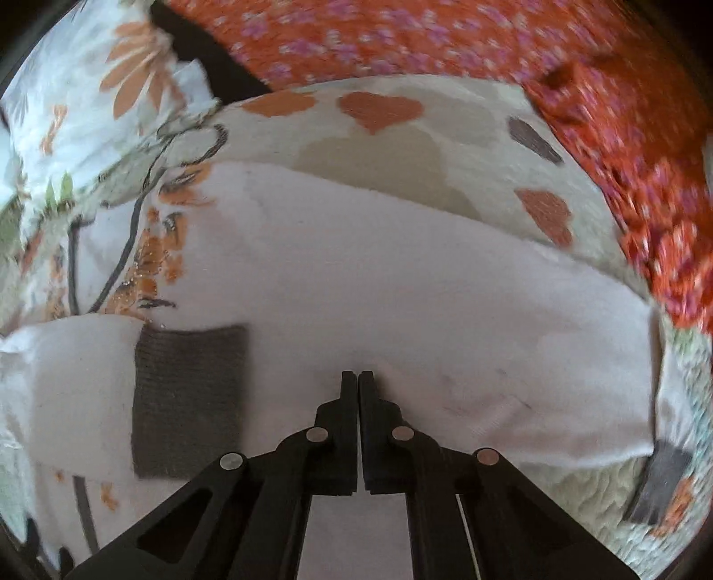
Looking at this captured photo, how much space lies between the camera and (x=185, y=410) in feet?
0.354

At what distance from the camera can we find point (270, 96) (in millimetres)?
236

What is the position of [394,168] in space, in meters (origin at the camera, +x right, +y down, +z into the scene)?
(0.029, -0.097, 0.172)

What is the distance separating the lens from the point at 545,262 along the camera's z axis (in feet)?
0.469

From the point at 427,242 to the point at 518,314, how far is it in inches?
2.51

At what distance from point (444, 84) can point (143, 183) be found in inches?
13.75

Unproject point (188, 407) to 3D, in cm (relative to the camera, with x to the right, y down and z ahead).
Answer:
(-7.9, 4.8, 10.9)

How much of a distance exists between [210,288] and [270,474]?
0.336 feet

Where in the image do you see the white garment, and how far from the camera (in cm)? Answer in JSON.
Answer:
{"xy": [401, 290], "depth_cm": 13.2}

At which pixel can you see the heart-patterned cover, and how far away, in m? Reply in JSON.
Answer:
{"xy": [383, 134], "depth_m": 0.186}

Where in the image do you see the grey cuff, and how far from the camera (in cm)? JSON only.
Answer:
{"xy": [190, 401], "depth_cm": 11.0}

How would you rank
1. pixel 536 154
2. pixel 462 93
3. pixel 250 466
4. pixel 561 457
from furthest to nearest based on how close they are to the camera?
1. pixel 462 93
2. pixel 536 154
3. pixel 561 457
4. pixel 250 466

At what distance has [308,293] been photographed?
128mm

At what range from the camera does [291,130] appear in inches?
7.65

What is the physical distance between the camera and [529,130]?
7.80 inches

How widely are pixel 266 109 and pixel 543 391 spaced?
331 millimetres

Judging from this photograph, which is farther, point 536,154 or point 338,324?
point 536,154

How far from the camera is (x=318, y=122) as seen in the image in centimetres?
19.7

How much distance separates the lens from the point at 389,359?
120mm

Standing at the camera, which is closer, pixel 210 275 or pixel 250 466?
pixel 250 466
